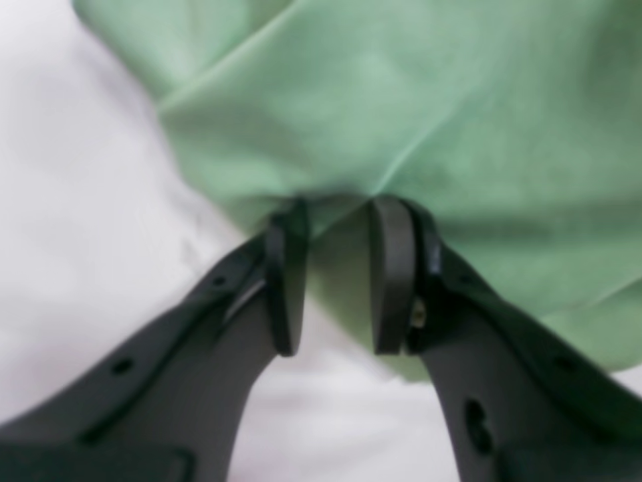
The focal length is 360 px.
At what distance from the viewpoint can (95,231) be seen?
0.445 feet

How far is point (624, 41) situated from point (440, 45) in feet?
0.185

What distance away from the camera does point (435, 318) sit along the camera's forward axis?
3.34 inches

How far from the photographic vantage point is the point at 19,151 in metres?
0.130

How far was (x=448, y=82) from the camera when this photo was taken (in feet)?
0.341

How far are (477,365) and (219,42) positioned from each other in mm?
106

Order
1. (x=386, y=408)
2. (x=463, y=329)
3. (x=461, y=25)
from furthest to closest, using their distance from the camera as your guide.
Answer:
(x=386, y=408), (x=461, y=25), (x=463, y=329)

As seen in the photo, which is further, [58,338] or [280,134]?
[58,338]

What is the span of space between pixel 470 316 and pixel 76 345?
154 millimetres

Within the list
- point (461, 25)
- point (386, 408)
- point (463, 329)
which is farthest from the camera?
point (386, 408)

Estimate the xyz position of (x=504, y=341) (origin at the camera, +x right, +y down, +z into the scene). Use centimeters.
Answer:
(3.3, 1.8, 6.2)

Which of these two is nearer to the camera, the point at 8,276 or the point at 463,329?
the point at 463,329

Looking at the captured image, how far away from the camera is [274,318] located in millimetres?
92

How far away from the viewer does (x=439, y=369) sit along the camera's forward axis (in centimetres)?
8.6

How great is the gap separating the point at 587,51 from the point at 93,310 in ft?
0.627

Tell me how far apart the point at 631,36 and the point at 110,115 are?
16.5 centimetres

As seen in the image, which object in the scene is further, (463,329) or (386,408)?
(386,408)

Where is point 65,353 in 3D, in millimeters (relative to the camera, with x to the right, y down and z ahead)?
(-104, 46, 155)

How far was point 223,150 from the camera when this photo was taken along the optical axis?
0.111m

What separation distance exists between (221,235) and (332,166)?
0.050 meters

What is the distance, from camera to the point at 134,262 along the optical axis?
137mm

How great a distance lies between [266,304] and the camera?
0.089m

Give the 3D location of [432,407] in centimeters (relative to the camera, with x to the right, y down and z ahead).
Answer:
(4.5, 6.7, 14.2)
